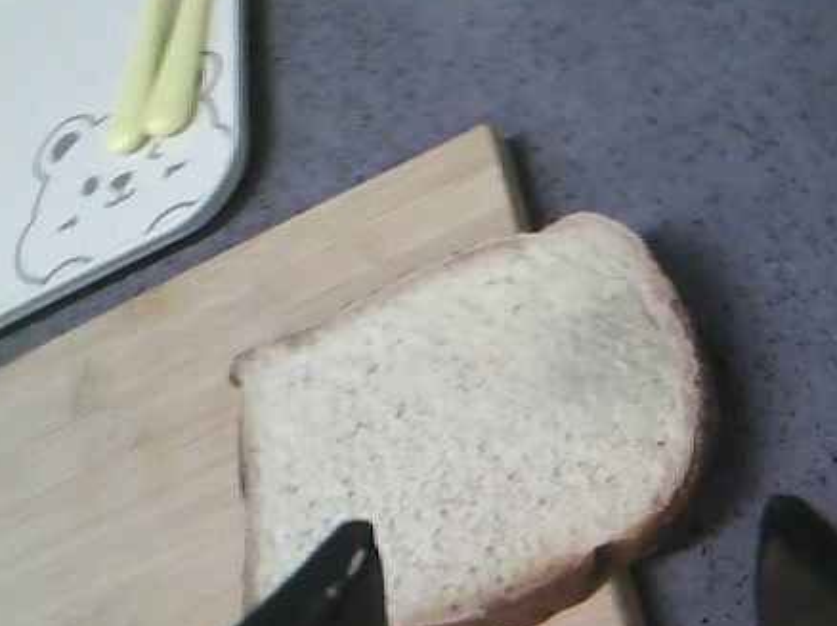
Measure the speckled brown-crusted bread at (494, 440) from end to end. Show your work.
Real span ≈ 13.7 cm
Edges: (249, 543), (697, 355)
Span in pixels = √((697 - 249)² + (543 - 355)²) = 486 px
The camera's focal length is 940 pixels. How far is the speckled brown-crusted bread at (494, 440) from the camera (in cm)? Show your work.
Distance from the camera = focal length · real span / span in pixels = 940 · 13.7 / 486 = 26.5 cm
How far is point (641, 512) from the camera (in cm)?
22.6
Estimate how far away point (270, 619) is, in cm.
8.9
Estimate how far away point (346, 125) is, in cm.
37.9
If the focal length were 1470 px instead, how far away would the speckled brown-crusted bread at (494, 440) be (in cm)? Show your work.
Distance from the camera = focal length · real span / span in pixels = 1470 · 13.7 / 486 = 41.4 cm
